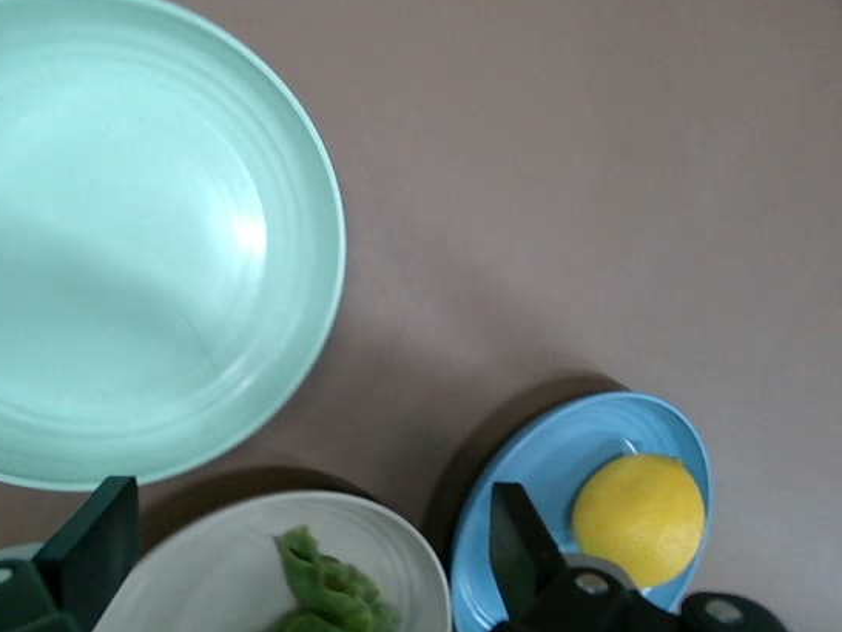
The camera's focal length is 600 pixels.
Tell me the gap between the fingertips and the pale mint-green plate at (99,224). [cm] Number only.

15

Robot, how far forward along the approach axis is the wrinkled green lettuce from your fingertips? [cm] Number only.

13

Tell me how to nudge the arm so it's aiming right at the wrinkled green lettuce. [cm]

right by 0 and down by 12

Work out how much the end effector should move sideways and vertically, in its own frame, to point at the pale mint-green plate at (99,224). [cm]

left by 10 and up by 8

